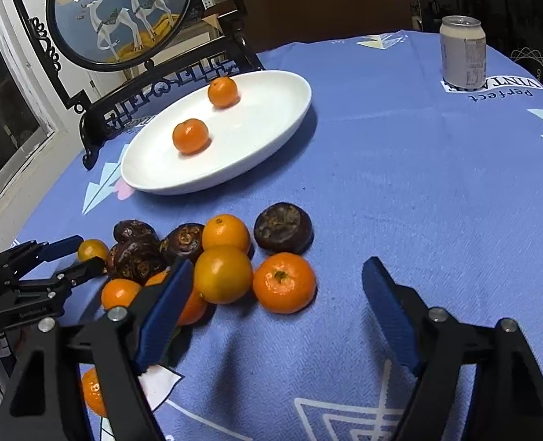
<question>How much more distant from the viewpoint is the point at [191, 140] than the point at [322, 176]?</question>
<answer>0.062 meters</answer>
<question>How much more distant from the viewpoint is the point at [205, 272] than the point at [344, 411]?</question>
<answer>0.040 meters</answer>
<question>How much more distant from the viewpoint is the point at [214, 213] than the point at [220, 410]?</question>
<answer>0.110 meters</answer>
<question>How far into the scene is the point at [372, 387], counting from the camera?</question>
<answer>0.119 meters</answer>
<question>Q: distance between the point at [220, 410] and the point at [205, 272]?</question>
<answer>0.090 meters</answer>
